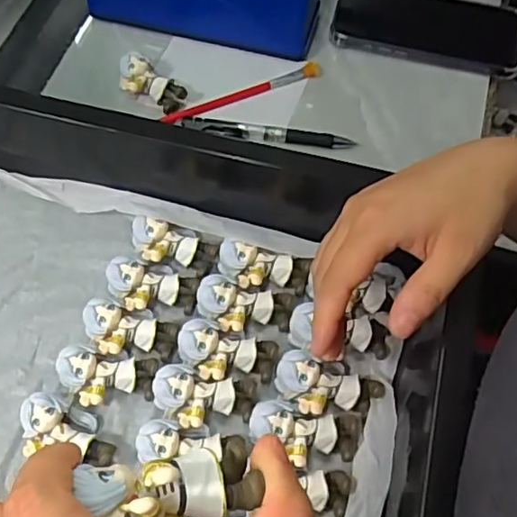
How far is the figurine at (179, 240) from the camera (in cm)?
40.2
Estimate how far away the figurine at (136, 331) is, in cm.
38.2
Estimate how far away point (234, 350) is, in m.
0.357
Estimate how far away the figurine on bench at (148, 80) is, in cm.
48.7
